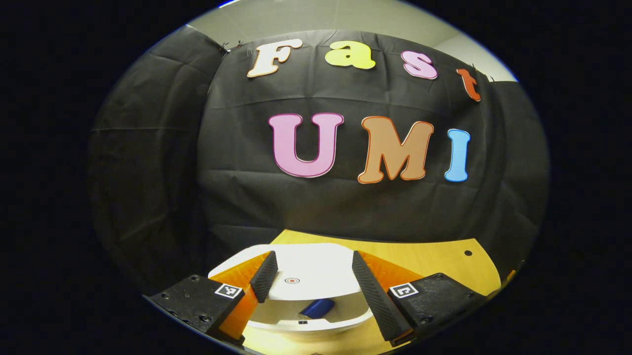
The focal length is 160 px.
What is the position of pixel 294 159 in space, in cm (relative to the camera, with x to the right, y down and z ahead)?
(-9.0, -8.9, 63.2)

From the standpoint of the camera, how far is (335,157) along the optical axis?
1.947 ft

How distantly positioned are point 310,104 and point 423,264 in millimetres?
868

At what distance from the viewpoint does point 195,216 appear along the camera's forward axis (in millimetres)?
637

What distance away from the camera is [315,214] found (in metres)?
0.695

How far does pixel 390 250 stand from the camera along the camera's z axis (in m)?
0.555

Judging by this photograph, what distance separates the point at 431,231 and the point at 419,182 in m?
0.345

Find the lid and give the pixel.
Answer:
[316, 264]

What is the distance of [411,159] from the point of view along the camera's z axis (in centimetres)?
53.9

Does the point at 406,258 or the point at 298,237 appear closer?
the point at 406,258

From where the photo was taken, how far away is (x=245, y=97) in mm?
601

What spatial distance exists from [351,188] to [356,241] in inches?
11.27

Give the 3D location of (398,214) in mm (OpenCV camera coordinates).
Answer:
(379, 186, 628)

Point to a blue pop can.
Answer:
(317,308)

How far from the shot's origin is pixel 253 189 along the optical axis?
2.313 ft

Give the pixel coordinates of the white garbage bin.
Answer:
(306,326)

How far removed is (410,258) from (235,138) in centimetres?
99.1

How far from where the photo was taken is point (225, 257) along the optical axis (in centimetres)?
84.8

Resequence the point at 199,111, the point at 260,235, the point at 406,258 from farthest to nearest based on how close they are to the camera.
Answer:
1. the point at 260,235
2. the point at 199,111
3. the point at 406,258

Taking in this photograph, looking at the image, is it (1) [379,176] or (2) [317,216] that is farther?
(2) [317,216]
